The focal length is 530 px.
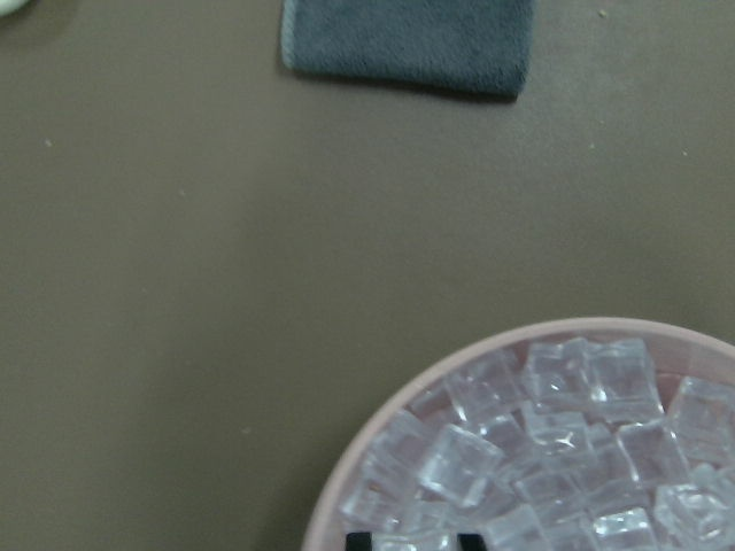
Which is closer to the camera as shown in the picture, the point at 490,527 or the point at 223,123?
the point at 490,527

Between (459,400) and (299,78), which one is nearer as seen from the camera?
(459,400)

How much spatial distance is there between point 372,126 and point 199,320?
0.133m

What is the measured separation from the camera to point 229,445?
270mm

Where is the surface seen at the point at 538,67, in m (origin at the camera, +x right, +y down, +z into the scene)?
(0.086, -0.105, 0.270)

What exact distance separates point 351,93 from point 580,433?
0.626ft

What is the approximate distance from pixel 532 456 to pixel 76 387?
22.4cm

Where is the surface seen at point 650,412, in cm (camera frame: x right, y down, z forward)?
(10.7, 5.3, 20.1)

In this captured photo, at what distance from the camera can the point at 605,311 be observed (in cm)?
26.7

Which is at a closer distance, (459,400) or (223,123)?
(459,400)

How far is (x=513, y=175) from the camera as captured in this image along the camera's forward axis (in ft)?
0.884

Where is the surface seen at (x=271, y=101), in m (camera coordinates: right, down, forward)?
(-0.050, -0.088, 0.273)

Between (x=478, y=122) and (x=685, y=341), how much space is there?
0.466ft

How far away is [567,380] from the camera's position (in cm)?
20.2

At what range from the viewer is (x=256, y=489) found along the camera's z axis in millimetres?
269

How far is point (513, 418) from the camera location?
0.205m

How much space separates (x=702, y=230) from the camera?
0.874ft

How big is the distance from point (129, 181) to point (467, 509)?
0.224 meters

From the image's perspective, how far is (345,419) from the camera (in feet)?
0.883

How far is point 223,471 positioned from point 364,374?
0.285ft

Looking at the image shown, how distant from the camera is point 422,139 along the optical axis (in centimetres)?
27.1
